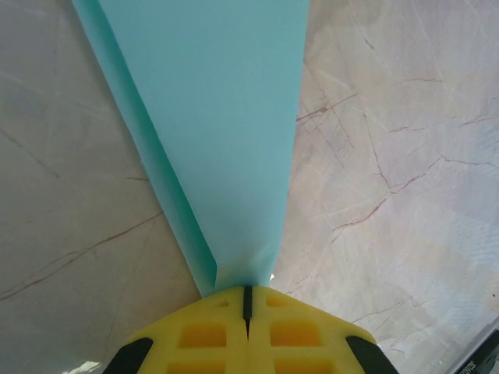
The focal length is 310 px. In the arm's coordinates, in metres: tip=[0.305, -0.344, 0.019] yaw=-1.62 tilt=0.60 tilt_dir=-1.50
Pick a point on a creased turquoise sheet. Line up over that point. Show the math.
Creased turquoise sheet: pixel (203, 73)
Where the gripper would land: (243, 299)
Gap right in the picture ≈ -0.010 m
Gap up in the picture ≈ 0.066 m
Picture right, in the arm's axes = (cos(yaw), sin(yaw)) = (cos(-1.62), sin(-1.62)) = (-0.049, -0.999)
Picture up, in the arm's axes = (-sin(yaw), cos(yaw)) = (0.999, -0.049)
Move = gap right × picture right + gap up × picture up = -0.010 × (-0.049, -0.999) + 0.066 × (0.999, -0.049) = (0.066, 0.007) m
Target = tip + move = (0.305, -0.344) + (0.066, 0.007) = (0.371, -0.337) m
Length of the move = √(0.066² + 0.007²) = 0.066 m
Lined up before moving (within 0.02 m)? 0.066 ≥ 0.02, so no
